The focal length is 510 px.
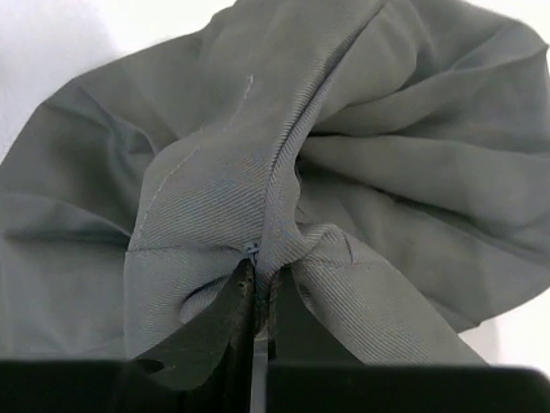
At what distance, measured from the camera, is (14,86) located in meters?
0.32

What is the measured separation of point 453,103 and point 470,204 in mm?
66

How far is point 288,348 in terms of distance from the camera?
83 millimetres

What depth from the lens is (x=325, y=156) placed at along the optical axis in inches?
11.43

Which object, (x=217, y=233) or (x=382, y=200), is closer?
(x=217, y=233)

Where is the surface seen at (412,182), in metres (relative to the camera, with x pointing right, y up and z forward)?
(0.086, 0.015, 0.315)

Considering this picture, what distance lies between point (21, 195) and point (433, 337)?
0.818 feet

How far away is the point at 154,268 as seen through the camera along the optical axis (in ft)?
0.53

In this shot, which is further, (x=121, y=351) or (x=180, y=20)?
(x=180, y=20)

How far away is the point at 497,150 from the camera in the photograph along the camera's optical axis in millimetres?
336

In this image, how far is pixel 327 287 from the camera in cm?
14.6

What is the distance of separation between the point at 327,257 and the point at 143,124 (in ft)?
0.67

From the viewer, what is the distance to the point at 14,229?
305 millimetres

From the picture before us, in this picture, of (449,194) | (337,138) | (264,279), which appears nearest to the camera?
(264,279)

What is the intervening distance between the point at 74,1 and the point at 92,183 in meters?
0.12

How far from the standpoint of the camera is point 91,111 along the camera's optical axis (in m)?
0.32

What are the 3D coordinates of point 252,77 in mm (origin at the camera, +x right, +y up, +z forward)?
(-8, 46, 182)

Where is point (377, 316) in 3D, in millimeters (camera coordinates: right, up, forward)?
(31, -33, 153)

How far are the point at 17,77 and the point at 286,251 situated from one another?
0.865 feet

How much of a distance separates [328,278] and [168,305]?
53 mm

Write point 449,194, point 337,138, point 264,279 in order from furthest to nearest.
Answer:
point 449,194, point 337,138, point 264,279

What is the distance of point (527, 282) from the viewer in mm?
354
